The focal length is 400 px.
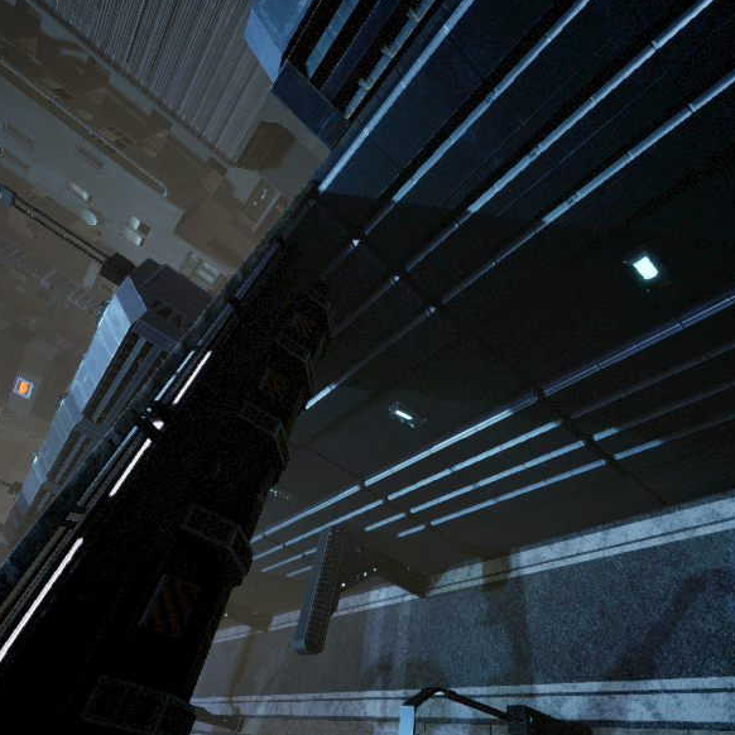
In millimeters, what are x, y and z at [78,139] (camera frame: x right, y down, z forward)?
(-13554, -10756, 19264)

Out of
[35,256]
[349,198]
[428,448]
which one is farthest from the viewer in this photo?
[35,256]

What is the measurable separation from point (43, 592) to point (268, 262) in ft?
17.3

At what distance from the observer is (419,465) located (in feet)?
35.7

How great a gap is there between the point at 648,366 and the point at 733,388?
1.70 meters

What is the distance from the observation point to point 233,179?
2086 cm

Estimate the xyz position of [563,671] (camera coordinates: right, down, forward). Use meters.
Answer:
(5.17, 7.95, 10.59)

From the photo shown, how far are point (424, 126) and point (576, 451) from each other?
7851 mm

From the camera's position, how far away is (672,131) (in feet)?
16.4

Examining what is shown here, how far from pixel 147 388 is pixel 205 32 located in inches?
665

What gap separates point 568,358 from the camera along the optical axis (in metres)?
7.93

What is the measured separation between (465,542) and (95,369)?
1274 cm

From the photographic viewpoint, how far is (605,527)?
38.6ft

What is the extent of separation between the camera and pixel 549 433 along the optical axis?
30.2ft

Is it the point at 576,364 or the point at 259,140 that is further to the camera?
the point at 259,140

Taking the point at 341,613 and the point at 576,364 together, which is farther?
the point at 341,613

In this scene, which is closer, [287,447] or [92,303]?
[287,447]

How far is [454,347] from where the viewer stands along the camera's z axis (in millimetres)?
8240

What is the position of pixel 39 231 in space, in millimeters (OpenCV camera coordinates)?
(-20083, -8364, 25310)

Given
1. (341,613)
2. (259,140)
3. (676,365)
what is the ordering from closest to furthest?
(676,365) < (259,140) < (341,613)

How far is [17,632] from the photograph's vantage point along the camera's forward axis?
16.4ft

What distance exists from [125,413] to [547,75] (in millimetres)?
5887

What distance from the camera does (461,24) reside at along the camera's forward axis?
4.66m
